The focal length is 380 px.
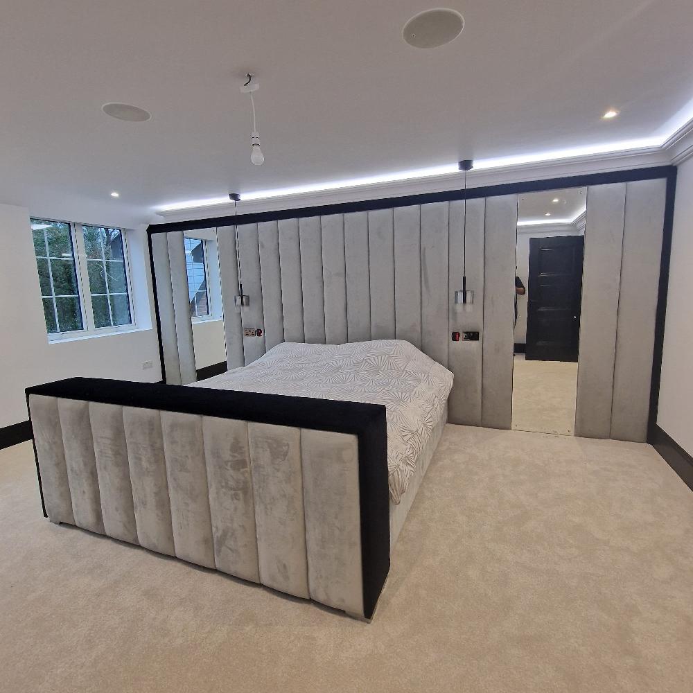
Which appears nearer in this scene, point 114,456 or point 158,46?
point 158,46

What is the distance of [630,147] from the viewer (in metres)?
2.82

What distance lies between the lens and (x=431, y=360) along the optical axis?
3.59m

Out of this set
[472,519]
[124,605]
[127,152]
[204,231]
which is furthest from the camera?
[204,231]

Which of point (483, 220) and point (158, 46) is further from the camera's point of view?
point (483, 220)

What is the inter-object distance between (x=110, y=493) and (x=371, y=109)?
8.35 feet

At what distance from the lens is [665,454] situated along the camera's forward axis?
289cm

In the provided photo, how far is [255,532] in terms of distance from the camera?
169 cm

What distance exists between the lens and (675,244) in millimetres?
2859

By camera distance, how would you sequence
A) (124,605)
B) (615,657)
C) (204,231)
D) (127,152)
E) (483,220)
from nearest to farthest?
(615,657)
(124,605)
(127,152)
(483,220)
(204,231)

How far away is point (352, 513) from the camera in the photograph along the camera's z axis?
146cm

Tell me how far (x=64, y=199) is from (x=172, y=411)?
3.53 meters

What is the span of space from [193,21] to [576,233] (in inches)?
128

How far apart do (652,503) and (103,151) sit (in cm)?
427

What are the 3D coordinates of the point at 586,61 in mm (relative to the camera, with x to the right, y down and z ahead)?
(1086, -1289, 1712)

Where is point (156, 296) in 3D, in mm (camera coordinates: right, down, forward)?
(-2484, -647, 4945)

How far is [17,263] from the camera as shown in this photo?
358 cm

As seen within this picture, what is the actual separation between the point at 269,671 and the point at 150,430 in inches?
44.1

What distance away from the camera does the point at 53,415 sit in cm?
211

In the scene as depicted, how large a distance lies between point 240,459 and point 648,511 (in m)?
2.39

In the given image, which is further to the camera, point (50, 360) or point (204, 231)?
point (204, 231)

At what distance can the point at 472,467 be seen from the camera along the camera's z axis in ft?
9.40

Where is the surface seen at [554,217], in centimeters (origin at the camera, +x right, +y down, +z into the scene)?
(193, -120, 352)
